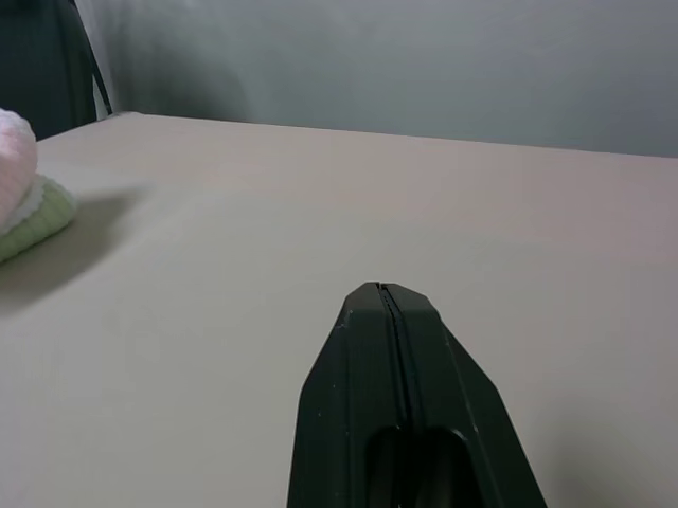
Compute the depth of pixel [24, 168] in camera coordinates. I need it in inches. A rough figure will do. ~12 in
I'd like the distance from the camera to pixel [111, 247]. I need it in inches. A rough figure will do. ~12 in
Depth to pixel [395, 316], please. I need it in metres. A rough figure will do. ~0.07 m
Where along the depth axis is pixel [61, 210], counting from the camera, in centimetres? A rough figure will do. ~34 cm
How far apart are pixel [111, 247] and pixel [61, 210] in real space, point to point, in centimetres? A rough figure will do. ~7 cm
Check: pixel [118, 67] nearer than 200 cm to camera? Yes
